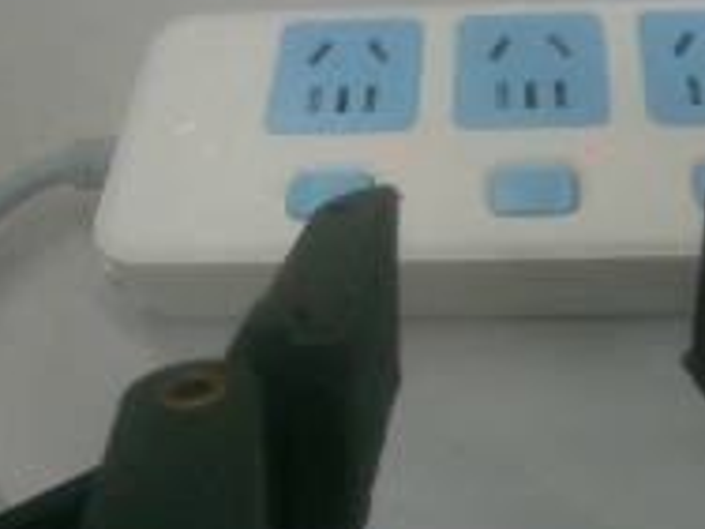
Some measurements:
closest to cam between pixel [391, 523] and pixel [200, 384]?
pixel [200, 384]

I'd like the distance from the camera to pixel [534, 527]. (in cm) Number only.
16.3

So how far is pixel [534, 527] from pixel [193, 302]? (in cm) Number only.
8.6

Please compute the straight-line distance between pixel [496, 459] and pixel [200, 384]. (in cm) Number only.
10.9

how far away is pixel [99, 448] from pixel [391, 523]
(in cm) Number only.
6.6

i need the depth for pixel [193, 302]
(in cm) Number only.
18.6

